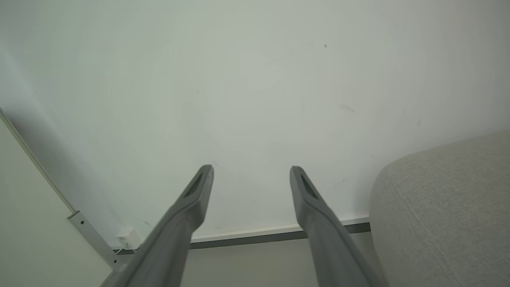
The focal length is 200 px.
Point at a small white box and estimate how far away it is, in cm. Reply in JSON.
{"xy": [128, 238], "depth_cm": 91.3}
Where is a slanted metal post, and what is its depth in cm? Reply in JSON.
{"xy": [94, 238], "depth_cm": 78.6}
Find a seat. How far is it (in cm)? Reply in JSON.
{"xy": [446, 207], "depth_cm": 26.4}
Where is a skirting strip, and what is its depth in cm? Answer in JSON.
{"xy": [255, 232], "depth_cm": 77.7}
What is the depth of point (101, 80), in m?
0.619
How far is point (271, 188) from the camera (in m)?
0.675
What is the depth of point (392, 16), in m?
0.405
